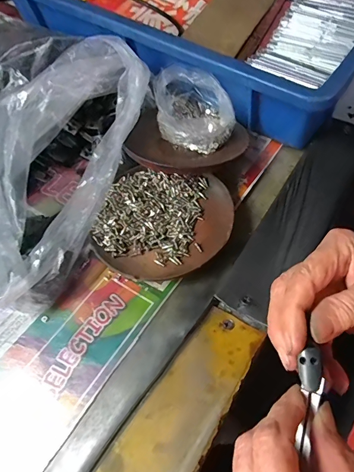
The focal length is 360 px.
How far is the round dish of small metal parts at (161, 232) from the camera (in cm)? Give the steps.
Edge pixels: (92, 225), (233, 225)
Actual size ≈ 11.7 cm
Apparent size = 233 − 92 = 141 px
Distance from the camera = focal length × actual size ÷ apparent size = 360 × 11.7 ÷ 141 = 29.9 cm
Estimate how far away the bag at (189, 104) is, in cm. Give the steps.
Edge pixels: (198, 69), (199, 154)
Actual size ≈ 7.9 cm
Apparent size = √((199 − 198)² + (154 − 69)²) = 85 px
Distance from the camera = focal length × actual size ÷ apparent size = 360 × 7.9 ÷ 85 = 33.5 cm
